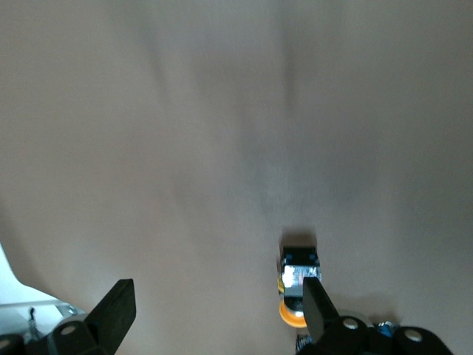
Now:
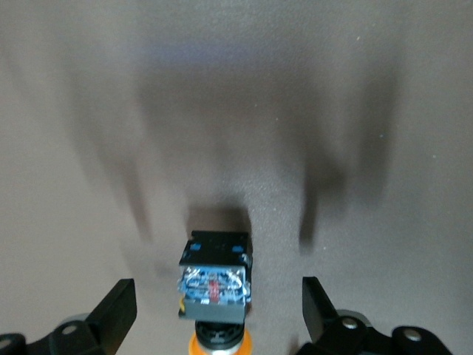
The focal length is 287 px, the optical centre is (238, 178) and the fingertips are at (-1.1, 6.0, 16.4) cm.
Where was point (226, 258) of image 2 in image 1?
[307, 262]
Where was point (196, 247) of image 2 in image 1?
[289, 256]
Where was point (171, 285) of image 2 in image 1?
[268, 272]
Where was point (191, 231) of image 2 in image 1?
[283, 246]
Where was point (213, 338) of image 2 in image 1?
[298, 304]
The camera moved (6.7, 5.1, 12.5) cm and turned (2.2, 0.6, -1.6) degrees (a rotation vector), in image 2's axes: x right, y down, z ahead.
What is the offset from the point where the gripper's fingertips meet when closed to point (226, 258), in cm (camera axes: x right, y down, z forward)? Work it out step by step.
Same point in image 1: (307, 262)
Lens distortion: small
Without the rotation = (307, 262) rotated by (-2.2, -0.6, 1.6) degrees = (302, 276)
Shift in x = 302 - 226 = 76 px
Pixels from centre = 302 - 238 = 64 px
Depth = (focal length · move right - pixels from centre · move ahead) / shift = (287 · 6.7 - 64 · 12.5) / 76 = (1922.9 - 800) / 76 = 1122.9 / 76 = 14.8 cm
Right of the camera = (x - centre x) · depth / focal length = (226 - 238) · 14.8 / 287 = -0.6 cm
Down from the camera = (y - centre y) · depth / focal length = (258 - 178) · 14.8 / 287 = 4.1 cm
Offset = (right, down, depth) - fingertips = (-0.6, 4.1, 14.8) - (-1.1, 6.0, 16.4) = (0.5, -1.9, -1.6) cm
Between the fingers? no
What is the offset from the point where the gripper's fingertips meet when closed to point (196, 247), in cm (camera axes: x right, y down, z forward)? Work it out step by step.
Same point in image 1: (289, 256)
Lens distortion: small
Without the rotation = (289, 256) rotated by (-2.2, -0.6, 1.6) degrees = (284, 269)
Shift in x = 284 - 196 = 88 px
Pixels from centre = 284 - 238 = 46 px
Depth = (focal length · move right - pixels from centre · move ahead) / shift = (287 · 6.7 - 46 · 12.5) / 88 = (1922.9 - 575) / 88 = 1347.9 / 88 = 15.3 cm
Right of the camera = (x - centre x) · depth / focal length = (196 - 238) · 15.3 / 287 = -2.2 cm
Down from the camera = (y - centre y) · depth / focal length = (247 - 178) · 15.3 / 287 = 3.7 cm
Offset = (right, down, depth) - fingertips = (-2.2, 3.7, 15.3) - (-1.1, 6.0, 16.4) = (-1.1, -2.3, -1.1) cm
Between the fingers? no
